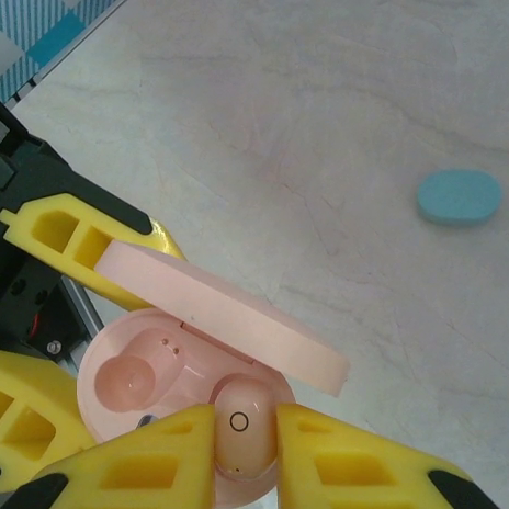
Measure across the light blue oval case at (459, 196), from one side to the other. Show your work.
Physical span ≈ 4.5 cm
Opposite edges: (459, 169), (459, 226)
Apparent span = 226 − 169 = 57 px
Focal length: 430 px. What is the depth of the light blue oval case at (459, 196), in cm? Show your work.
Distance from the camera = focal length × physical span / apparent span = 430 × 4.5 / 57 = 33.9 cm
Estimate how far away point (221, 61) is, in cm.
46.7
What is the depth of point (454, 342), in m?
0.33
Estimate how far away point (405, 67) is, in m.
0.40
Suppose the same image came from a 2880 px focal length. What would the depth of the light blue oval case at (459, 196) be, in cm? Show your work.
Distance from the camera = focal length × physical span / apparent span = 2880 × 4.5 / 57 = 227.4 cm
